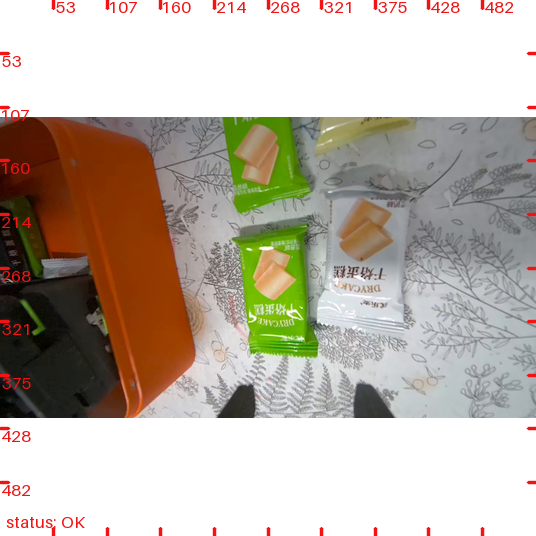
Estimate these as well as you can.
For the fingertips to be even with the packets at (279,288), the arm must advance 3 inches.
